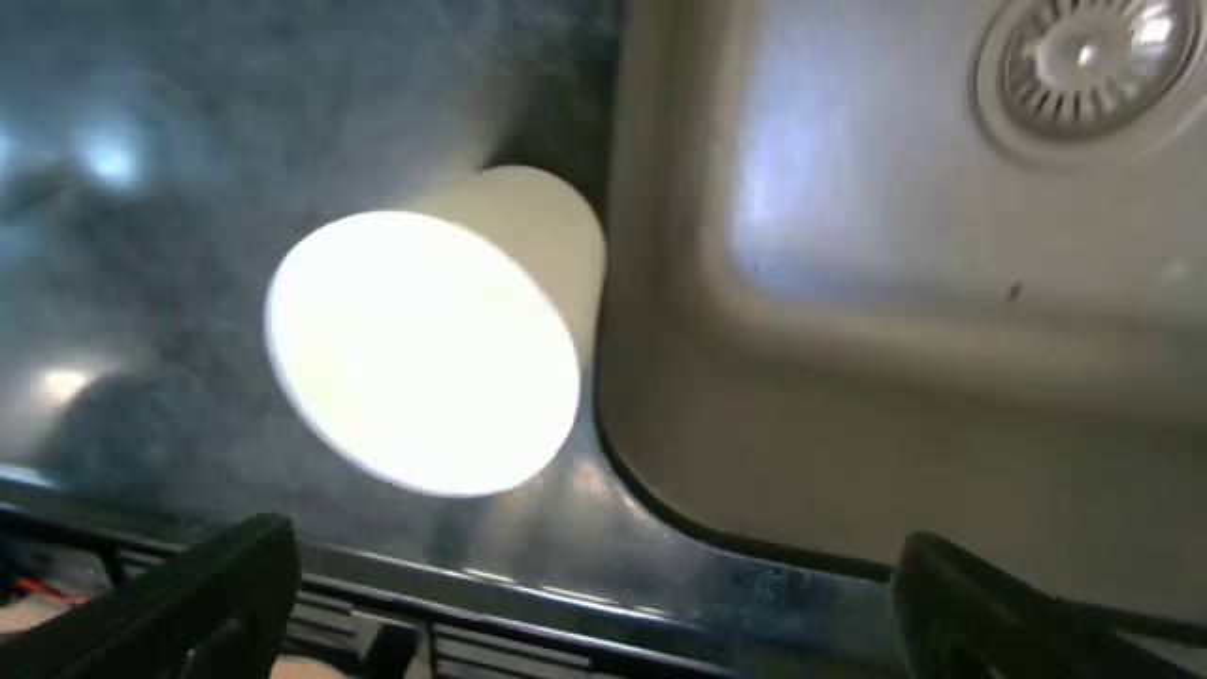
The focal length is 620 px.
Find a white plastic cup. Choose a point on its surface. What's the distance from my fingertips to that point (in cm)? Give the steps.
Where the fingertips would meet: at (602, 535), depth: about 9.9 cm
White plastic cup: at (459, 263), depth: about 12.2 cm
Ahead = object depth - fingertip depth = 12.2 - 9.9 = 2.3 cm
Right of the fingertips: about -2.8 cm
Down from the fingertips: about -4.7 cm
Total distance = sqrt(ahead^2 + right^2 + down^2) = sqrt(2.3^2 + (-2.8)^2 + (-4.7)^2) = 5.9 cm
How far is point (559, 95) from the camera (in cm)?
19.2
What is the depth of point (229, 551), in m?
0.081
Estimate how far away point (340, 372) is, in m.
0.138
